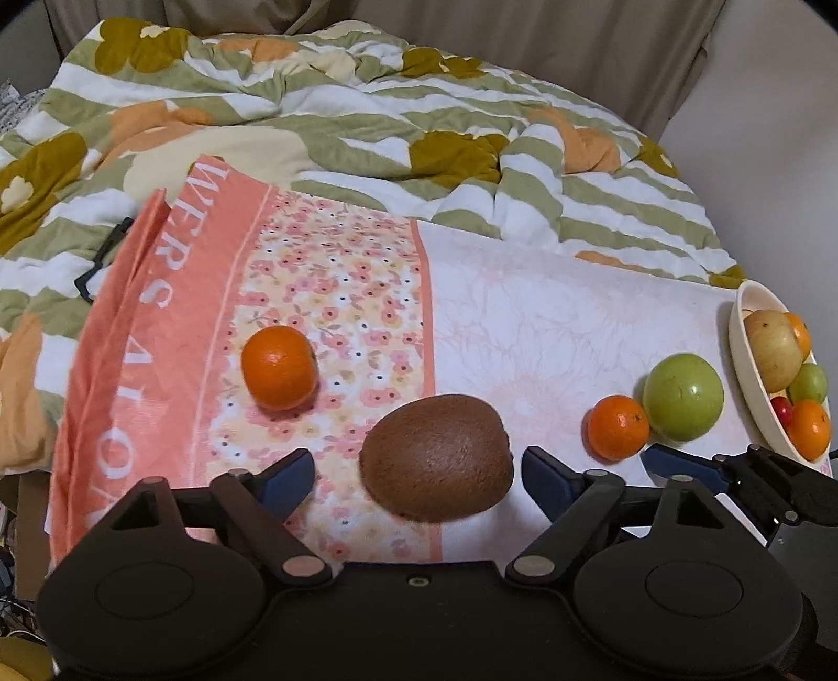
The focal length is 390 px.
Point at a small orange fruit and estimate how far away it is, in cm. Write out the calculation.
Pixel: (277, 358)
Opposite edges: (269, 327), (289, 409)
Span in the image = sqrt((289 - 269)**2 + (409 - 327)**2) = 84 px
True span ~ 3.6 cm
Depth = focal length * true span / span in the image = 390 * 3.6 / 84 = 16.7 cm
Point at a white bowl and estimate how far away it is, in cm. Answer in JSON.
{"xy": [752, 296], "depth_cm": 29.1}
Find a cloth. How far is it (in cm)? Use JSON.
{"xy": [406, 310], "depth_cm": 21.5}
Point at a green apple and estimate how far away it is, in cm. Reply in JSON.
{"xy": [682, 391], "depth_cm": 18.7}
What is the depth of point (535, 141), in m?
0.60
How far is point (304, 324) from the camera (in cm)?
19.8
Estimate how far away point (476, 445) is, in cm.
15.1
